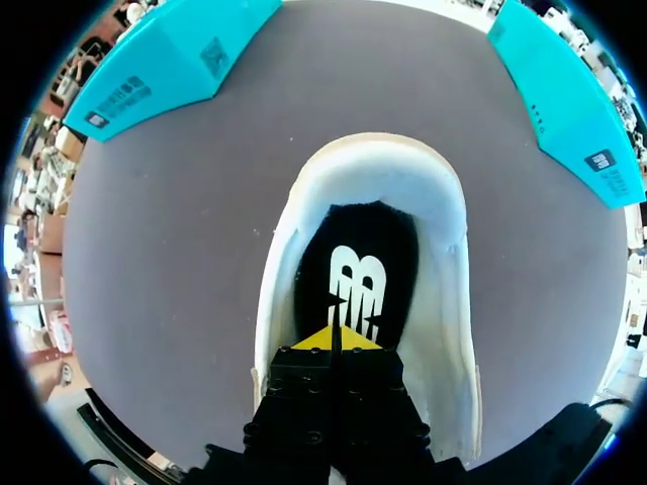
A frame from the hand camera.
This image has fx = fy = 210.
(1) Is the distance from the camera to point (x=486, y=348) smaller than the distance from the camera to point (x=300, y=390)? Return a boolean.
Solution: false
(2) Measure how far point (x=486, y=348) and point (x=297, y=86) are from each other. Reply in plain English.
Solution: distance from point (x=486, y=348) to point (x=297, y=86) is roughly 318 mm
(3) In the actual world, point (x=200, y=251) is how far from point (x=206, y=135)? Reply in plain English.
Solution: A straight line from point (x=200, y=251) to point (x=206, y=135) would be 121 mm long.
